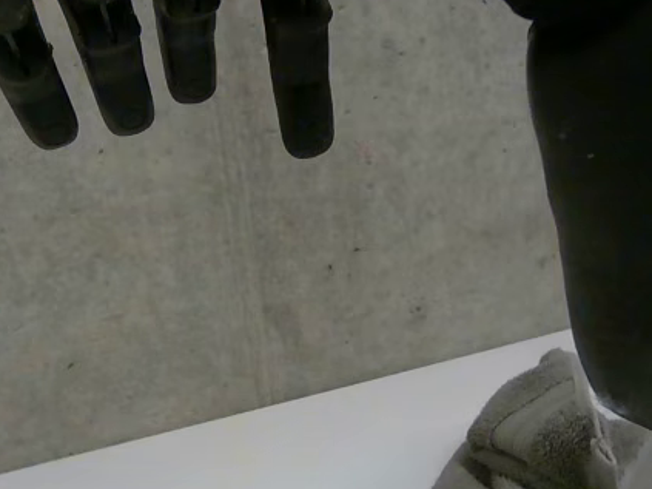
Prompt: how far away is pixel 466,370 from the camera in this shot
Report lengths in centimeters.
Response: 75.9 cm.

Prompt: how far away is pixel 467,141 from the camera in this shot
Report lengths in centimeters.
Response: 78.4 cm.

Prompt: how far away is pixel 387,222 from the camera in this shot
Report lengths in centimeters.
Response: 75.4 cm.

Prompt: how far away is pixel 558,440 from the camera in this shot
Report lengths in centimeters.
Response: 37.8 cm.

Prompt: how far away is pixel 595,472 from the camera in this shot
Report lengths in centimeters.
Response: 35.3 cm.

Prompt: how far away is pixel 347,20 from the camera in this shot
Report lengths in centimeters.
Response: 71.2 cm.

